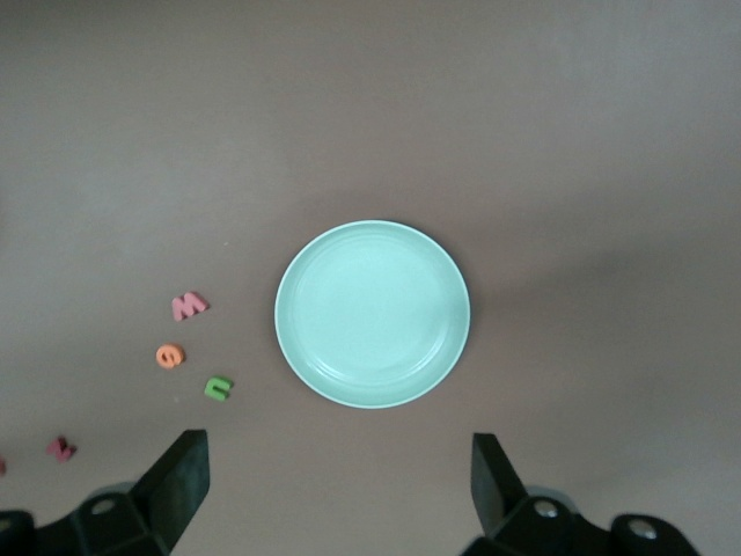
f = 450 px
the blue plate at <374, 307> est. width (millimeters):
198
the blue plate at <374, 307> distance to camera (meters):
0.48
